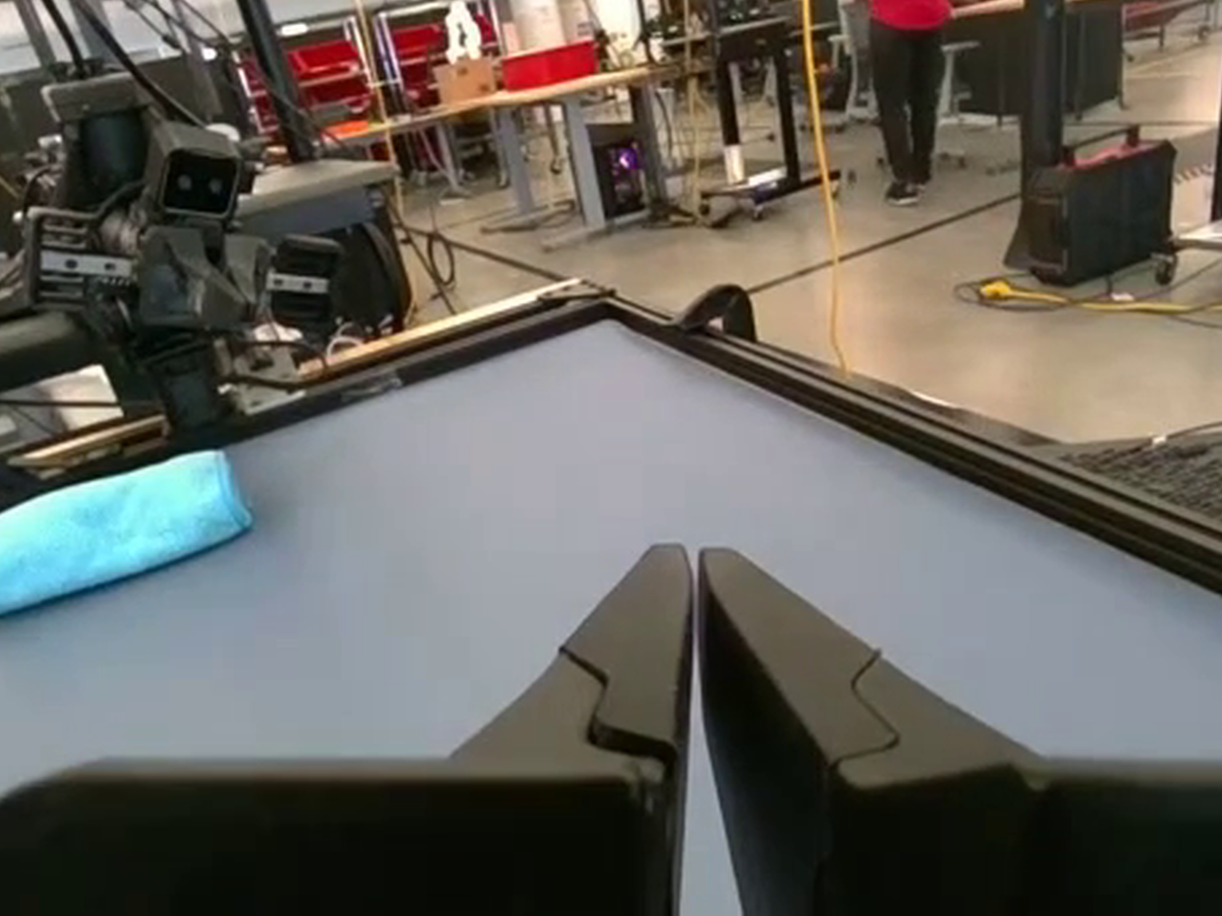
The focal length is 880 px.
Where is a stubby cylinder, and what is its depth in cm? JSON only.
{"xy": [103, 530], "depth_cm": 49.7}
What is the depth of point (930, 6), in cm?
333.3
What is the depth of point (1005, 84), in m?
3.763
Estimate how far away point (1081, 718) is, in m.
0.318
